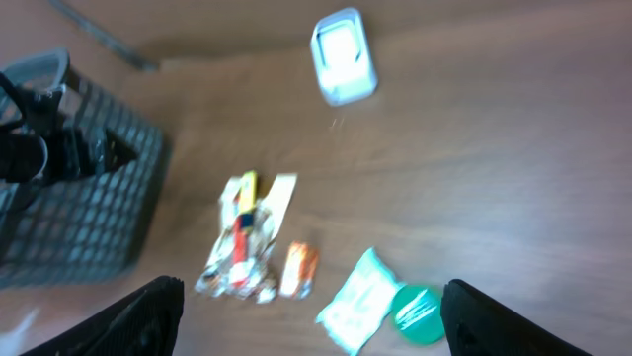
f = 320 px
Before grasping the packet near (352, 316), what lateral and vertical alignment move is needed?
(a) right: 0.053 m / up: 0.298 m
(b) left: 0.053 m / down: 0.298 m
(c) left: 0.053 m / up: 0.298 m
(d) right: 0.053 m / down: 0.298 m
(d)
